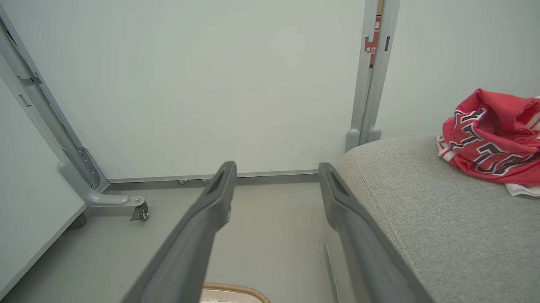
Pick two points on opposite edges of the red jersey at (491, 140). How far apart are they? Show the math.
Actual size ~ 10.4 cm
Edge pixels: (485, 179), (499, 93)
Size in pixels = sqrt((499 - 485)**2 + (179 - 93)**2) = 87 px
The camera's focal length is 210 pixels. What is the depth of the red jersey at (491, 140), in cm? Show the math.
Distance from the camera = focal length * actual size / size in pixels = 210 * 10.4 / 87 = 25.1 cm
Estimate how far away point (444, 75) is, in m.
0.543
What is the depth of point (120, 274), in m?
0.539
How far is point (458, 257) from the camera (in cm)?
19.0
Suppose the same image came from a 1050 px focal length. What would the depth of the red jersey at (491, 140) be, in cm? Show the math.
Distance from the camera = focal length * actual size / size in pixels = 1050 * 10.4 / 87 = 125.5 cm
